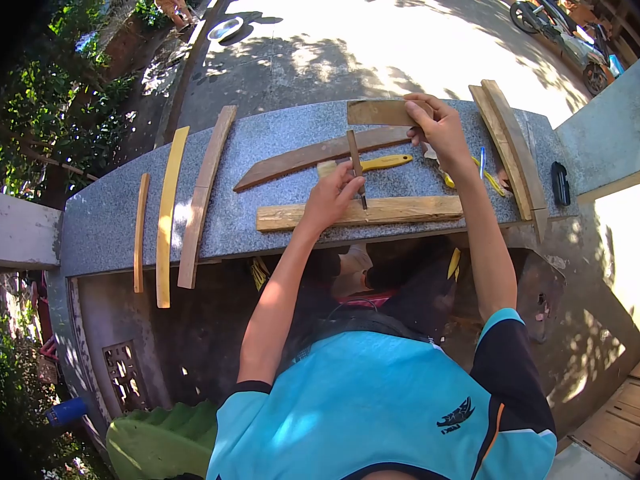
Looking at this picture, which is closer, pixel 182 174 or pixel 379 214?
pixel 379 214

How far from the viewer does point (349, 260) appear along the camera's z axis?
0.815 meters

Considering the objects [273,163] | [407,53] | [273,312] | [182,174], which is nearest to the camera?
[273,312]

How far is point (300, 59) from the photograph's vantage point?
5.126 ft

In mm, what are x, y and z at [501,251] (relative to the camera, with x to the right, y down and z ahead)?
(235, 13, 256)

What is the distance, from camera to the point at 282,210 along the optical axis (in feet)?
1.409

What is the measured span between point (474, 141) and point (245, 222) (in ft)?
1.688

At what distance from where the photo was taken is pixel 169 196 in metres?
0.490

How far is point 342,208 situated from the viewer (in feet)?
1.247

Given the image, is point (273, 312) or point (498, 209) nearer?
point (273, 312)

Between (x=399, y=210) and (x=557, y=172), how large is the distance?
0.506 m

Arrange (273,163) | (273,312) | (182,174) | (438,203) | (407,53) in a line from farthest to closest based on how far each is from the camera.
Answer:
1. (407,53)
2. (182,174)
3. (273,163)
4. (438,203)
5. (273,312)

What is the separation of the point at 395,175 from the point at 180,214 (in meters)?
0.459

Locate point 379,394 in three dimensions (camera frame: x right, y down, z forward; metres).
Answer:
(0.070, 0.188, 0.251)

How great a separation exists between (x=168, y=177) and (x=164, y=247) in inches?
6.57

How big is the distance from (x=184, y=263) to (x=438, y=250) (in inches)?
25.33

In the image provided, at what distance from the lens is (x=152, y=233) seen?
0.487m

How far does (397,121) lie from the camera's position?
312 millimetres

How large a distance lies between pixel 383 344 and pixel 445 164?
0.922 feet

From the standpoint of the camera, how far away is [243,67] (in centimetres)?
162.8

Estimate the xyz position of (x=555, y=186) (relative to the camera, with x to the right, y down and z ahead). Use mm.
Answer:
(596, -146, 397)

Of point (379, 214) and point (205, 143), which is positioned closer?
point (379, 214)

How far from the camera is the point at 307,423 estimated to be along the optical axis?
20.2cm
